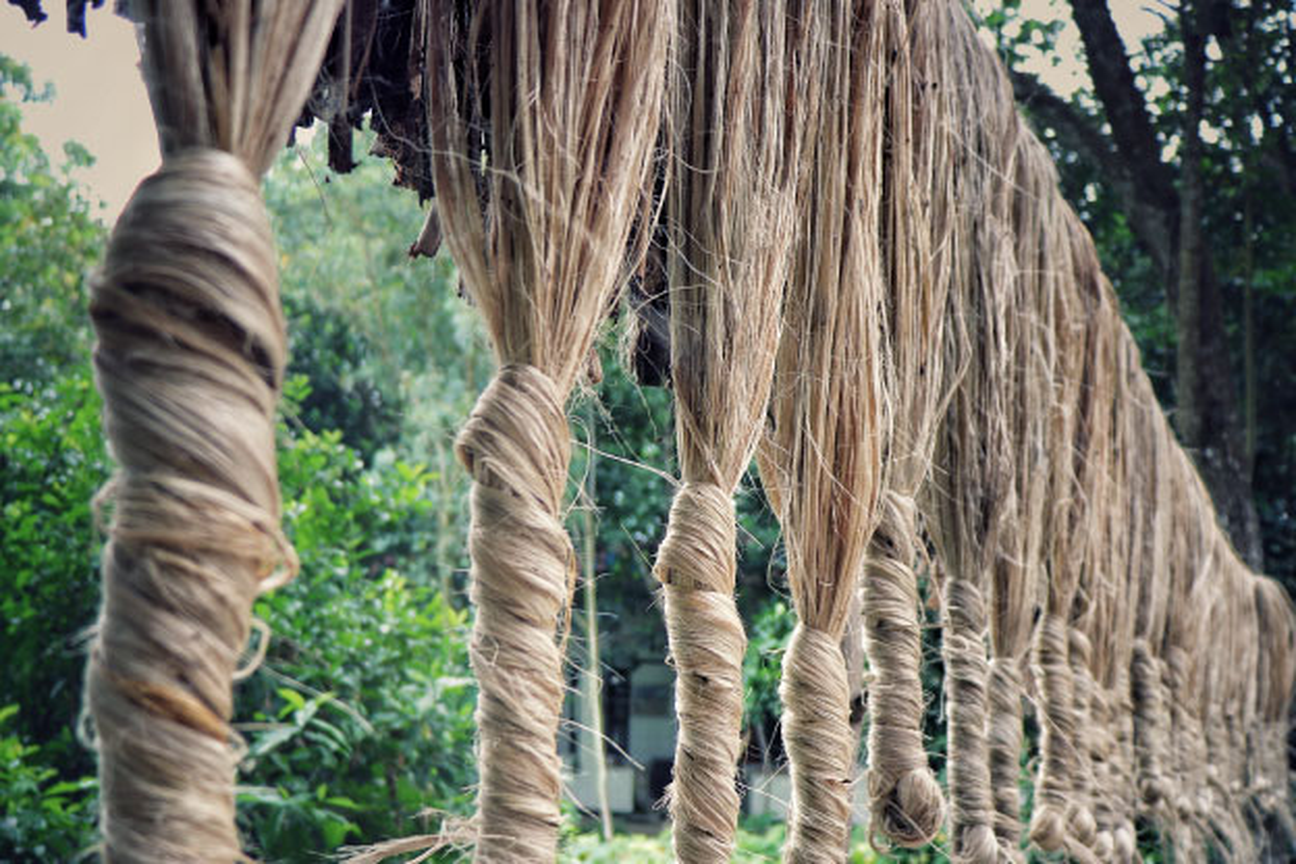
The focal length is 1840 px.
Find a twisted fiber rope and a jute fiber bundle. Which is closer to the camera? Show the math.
Twisted fiber rope: pixel (898, 684), depth ≈ 244.1 cm
Jute fiber bundle: pixel (1024, 484), depth ≈ 301.3 cm
Depths: 244.1 < 301.3
Closer: twisted fiber rope
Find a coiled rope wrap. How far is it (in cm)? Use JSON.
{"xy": [518, 605], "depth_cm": 186.0}
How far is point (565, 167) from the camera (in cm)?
194.6
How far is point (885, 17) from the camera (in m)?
2.423
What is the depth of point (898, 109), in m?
2.470
